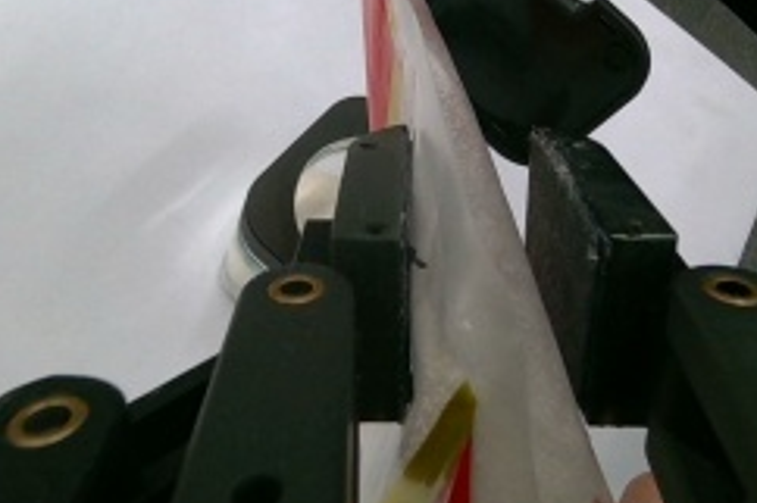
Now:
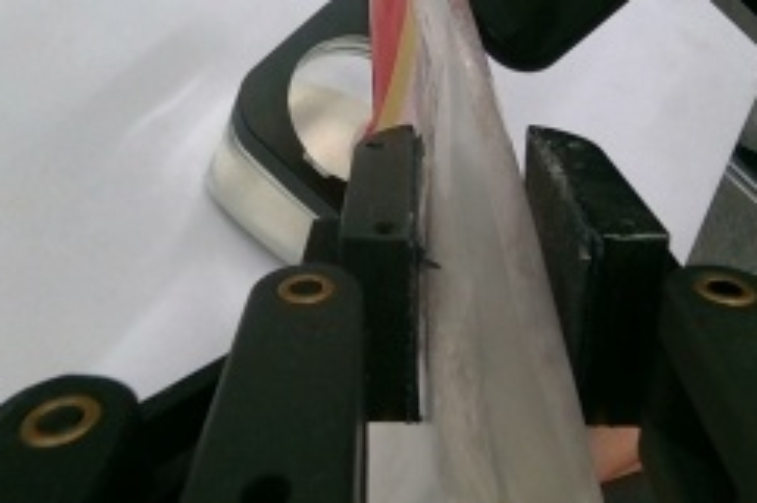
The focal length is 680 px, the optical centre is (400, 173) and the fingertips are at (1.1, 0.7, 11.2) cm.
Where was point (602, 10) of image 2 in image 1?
[603, 110]
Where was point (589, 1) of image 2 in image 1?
[594, 98]
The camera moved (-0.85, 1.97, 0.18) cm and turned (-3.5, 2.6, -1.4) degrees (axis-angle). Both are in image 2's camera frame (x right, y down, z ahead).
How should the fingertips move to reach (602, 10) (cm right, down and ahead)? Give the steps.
Match in image 1: (603, 110)
Lens distortion: small
Without the rotation = (603, 110) rotated by (3.5, -2.6, 1.4) degrees = (573, 73)
Disparity in y = 73 - 10 = 63 px
Pixels from centre = 73 - 173 = -100 px
Depth = (focal length × move down - pixels from centre × move ahead) / disparity = (680 × 1.97 - (-100) × 0.18) / 63 = (1339.6 - (-18)) / 63 = 1357.6 / 63 = 21.5 cm
Right of the camera = (x - centre x) × depth / focal length = (602 - 400) × 21.5 / 680 = 6.4 cm
Down from the camera = (y - centre y) × depth / focal length = (10 - 173) × 21.5 / 680 = -5.2 cm
From the fingertips = (right, down, depth) - fingertips = (6.4, -5.2, 21.5) - (1.1, 0.7, 11.2) = (5.3, -5.9, 10.3) cm
If I closed now, would that point be between the fingertips? no
